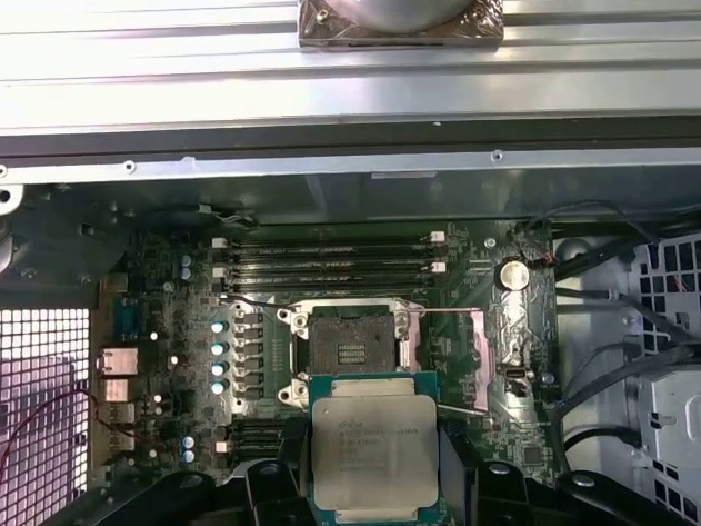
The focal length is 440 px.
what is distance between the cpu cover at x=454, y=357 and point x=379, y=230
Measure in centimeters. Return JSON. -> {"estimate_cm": 10.2}
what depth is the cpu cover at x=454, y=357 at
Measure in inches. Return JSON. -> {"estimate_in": 12.0}
